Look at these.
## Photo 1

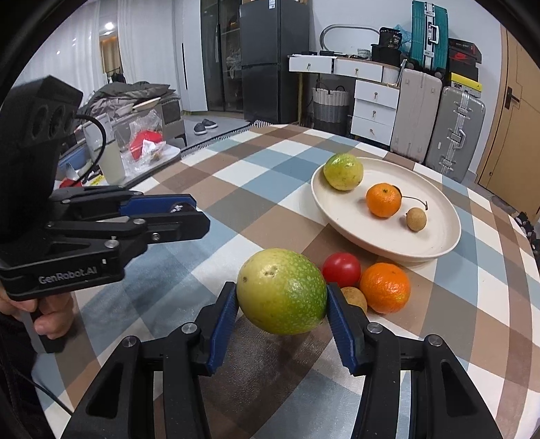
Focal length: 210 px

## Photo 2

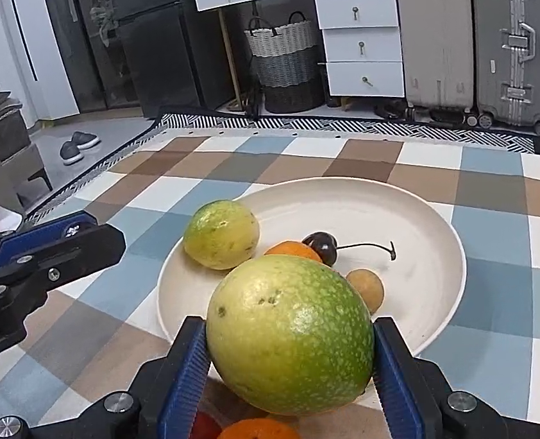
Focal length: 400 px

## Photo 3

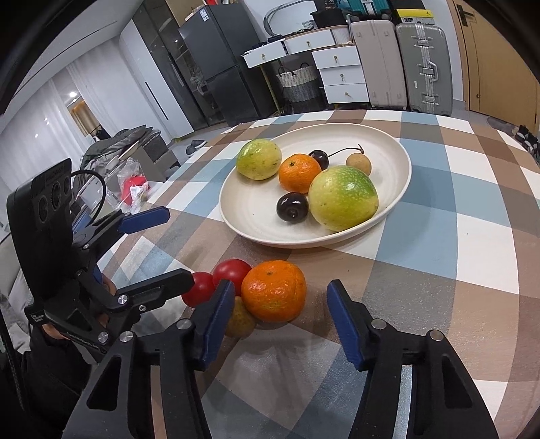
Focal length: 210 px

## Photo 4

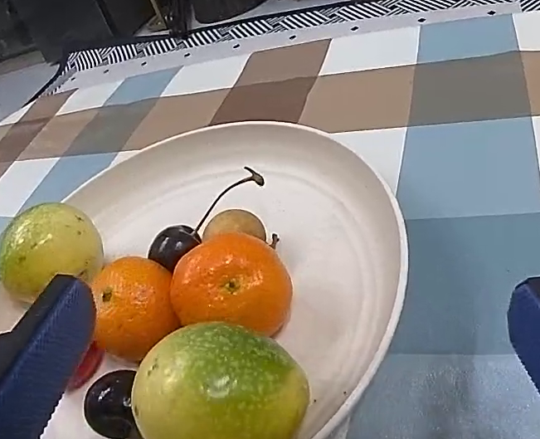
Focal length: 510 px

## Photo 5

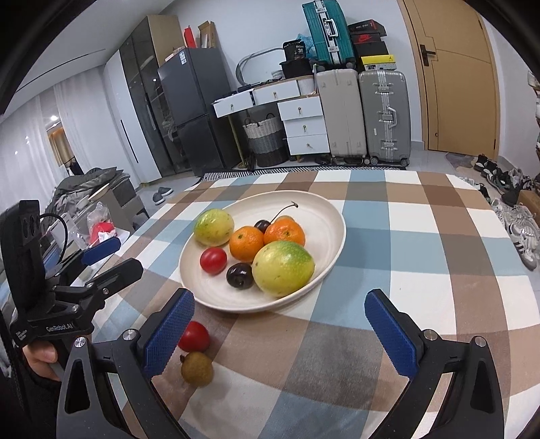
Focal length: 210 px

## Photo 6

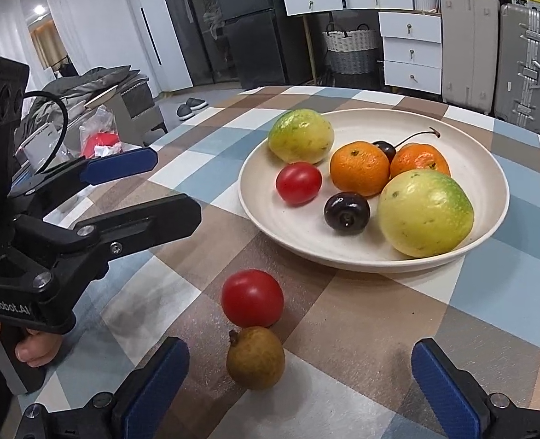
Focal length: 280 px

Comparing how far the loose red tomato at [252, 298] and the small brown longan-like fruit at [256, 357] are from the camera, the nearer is the small brown longan-like fruit.
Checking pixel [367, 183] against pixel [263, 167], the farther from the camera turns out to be pixel [263, 167].
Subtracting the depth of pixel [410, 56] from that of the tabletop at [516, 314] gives -1.155 m.
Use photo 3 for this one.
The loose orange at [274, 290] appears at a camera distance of 0.112 m.
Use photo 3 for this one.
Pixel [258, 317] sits 0.117 m from the camera.
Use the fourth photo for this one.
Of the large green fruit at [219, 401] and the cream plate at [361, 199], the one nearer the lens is the large green fruit.
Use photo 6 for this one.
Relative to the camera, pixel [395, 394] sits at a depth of 0.099 m.
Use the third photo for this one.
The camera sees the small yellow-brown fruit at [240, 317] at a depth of 0.118 m.
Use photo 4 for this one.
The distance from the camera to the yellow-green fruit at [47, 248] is 0.211 m.
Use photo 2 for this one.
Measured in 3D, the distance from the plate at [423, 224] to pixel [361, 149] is 0.174 m.
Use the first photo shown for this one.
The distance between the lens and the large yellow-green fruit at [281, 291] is 0.094 m.
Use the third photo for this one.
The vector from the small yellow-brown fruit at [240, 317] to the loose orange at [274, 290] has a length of 0.030 m.
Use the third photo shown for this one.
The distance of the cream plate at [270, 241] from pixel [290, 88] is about 1.813 m.
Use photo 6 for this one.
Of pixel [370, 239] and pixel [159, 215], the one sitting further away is pixel [370, 239].
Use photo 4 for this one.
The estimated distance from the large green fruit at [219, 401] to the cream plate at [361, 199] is 0.109 m.
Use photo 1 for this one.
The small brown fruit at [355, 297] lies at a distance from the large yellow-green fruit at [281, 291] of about 0.067 m.
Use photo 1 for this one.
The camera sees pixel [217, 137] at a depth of 1.884 m.
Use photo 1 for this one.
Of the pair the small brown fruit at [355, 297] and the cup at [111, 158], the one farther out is the cup.
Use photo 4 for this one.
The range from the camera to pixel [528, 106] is 0.231 m.
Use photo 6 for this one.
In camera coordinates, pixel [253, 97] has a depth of 0.460 m.
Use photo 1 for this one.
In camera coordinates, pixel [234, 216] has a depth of 0.242 m.
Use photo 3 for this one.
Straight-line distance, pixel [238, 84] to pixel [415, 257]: 2.180 m.
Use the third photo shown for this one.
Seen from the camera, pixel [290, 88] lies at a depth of 1.458 m.
